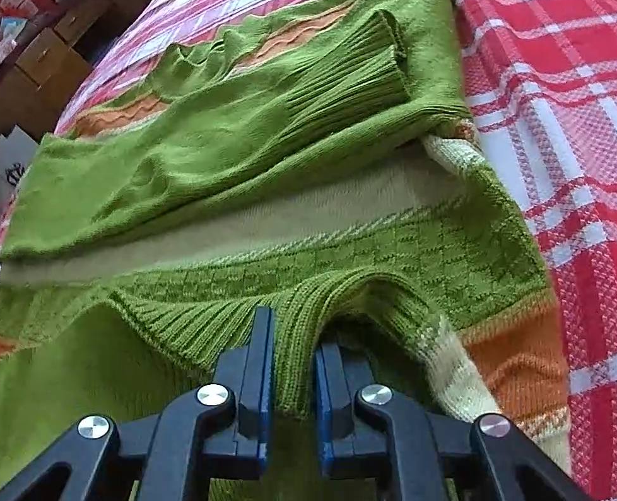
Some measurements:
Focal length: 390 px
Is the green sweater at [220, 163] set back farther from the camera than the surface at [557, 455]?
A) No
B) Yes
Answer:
B
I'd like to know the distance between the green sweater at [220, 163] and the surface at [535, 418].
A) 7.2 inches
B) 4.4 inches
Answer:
A
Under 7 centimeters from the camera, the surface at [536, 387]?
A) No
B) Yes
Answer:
A
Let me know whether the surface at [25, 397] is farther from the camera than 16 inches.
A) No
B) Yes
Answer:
A
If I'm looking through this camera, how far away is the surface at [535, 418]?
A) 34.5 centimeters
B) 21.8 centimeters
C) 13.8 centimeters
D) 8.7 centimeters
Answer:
D
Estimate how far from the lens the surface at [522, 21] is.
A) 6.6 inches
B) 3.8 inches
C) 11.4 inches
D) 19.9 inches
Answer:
A
